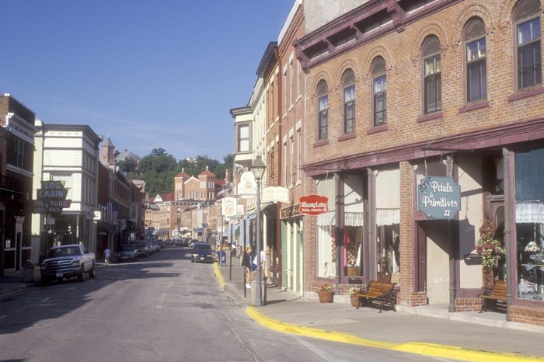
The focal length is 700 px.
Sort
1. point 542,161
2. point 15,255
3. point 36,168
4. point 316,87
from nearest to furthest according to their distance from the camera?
point 542,161
point 316,87
point 15,255
point 36,168

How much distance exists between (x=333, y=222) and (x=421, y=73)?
6.35 metres

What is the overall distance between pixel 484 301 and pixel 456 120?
459 cm

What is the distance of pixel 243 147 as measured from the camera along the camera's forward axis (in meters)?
47.6

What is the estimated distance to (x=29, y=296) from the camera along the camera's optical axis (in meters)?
26.6

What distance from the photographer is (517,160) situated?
15828 millimetres

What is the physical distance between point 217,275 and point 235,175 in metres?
23.3

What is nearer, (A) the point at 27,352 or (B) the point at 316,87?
(A) the point at 27,352

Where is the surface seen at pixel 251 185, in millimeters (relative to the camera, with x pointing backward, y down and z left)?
(-28656, 174, 838)

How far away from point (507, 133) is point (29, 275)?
26794 millimetres

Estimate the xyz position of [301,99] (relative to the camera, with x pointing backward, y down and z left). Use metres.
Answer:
(-26.58, -3.06, -1.10)

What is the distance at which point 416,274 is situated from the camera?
1909 centimetres

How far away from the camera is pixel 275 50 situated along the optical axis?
108 feet

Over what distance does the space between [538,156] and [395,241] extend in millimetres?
6271

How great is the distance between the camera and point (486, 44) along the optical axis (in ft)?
54.6

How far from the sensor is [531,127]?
49.8 ft

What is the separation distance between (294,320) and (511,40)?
856cm

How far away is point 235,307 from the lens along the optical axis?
23188 mm

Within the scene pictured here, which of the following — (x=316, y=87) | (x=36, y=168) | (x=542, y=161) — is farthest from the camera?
(x=36, y=168)

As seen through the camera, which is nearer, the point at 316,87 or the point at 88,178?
the point at 316,87

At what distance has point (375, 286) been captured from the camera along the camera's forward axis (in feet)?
66.6

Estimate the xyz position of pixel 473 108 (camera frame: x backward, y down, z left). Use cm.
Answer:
(-1702, -176, -487)

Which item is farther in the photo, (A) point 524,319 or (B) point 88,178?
(B) point 88,178
